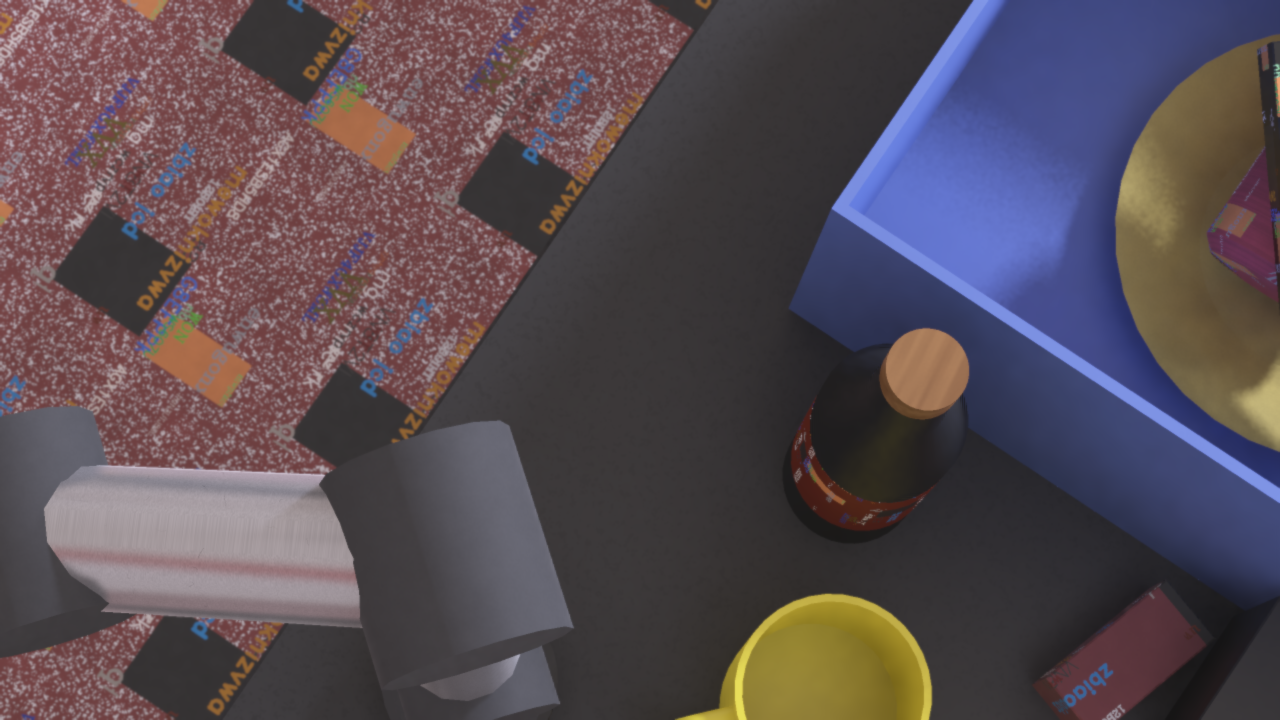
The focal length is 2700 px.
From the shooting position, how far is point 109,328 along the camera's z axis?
84.32 inches

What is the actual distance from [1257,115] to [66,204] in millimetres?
1195

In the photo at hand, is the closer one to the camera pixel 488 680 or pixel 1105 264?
pixel 488 680

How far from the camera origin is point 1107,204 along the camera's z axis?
1219 mm

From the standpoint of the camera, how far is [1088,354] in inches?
47.41

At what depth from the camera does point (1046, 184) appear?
1220 millimetres

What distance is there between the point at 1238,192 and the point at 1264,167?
1.6 centimetres

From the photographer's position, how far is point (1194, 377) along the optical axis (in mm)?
1183

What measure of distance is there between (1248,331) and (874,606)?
0.237 m

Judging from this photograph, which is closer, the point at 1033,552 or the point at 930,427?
the point at 930,427

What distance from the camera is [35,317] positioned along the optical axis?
2.141m

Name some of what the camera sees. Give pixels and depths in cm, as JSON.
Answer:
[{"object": "bottle", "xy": [878, 436], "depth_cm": 101.8}]

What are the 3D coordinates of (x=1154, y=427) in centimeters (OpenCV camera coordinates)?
(19.7, 2.6, 103.5)

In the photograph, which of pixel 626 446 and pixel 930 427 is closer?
pixel 930 427

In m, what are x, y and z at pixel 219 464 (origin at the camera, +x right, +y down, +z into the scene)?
(-0.331, 0.082, 2.123)

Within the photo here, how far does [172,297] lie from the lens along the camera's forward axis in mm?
2149

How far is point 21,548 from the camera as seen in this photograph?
0.782m

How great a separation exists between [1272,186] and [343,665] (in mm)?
445
